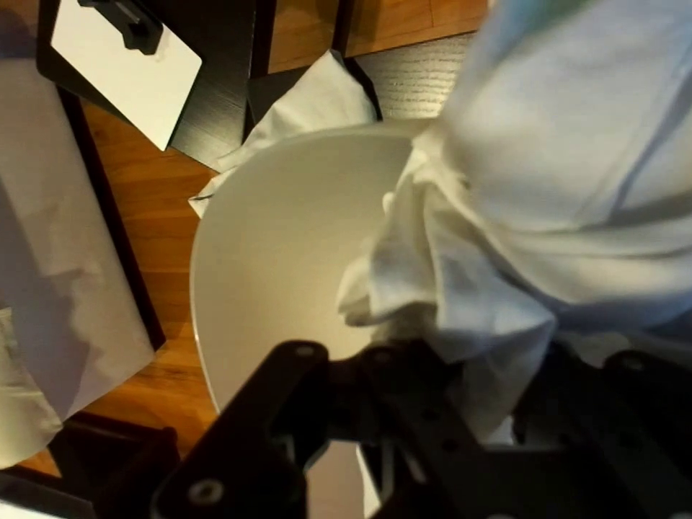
Relative to the camera, the surface at [230, 39] sits at a depth of 87.3 cm.
The direct distance between the surface at [404, 323] and the surface at [463, 282] works out to 2.1 cm.
Between the surface at [463, 282] and the surface at [82, 211], the one that comes first in depth is the surface at [463, 282].
Seen from the camera, the surface at [391, 249] lies at a depth of 13.1 cm.
Taking depth into account, the surface at [520, 73] and the surface at [230, 39] are 85.5 cm apart.
